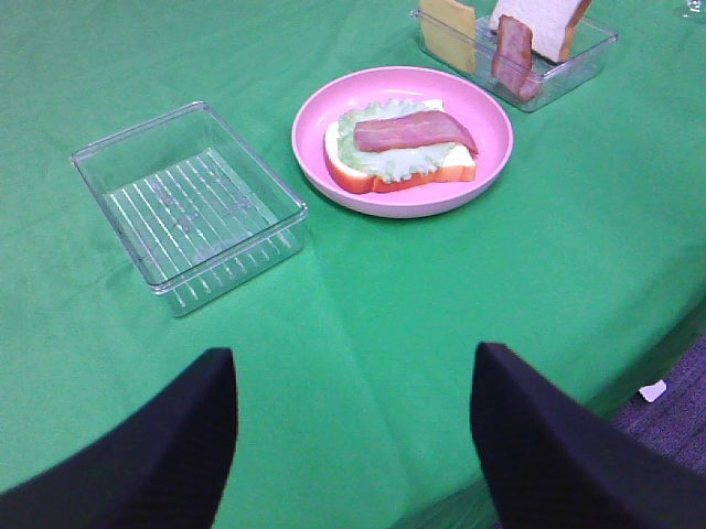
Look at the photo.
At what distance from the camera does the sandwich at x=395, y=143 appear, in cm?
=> Its depth is about 51.1 cm.
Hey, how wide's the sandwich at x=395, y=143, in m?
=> 0.141 m, roughly.
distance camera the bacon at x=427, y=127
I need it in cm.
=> Its depth is about 51.8 cm.
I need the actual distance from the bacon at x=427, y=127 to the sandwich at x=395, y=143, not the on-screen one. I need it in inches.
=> My estimate is 1.4 in.
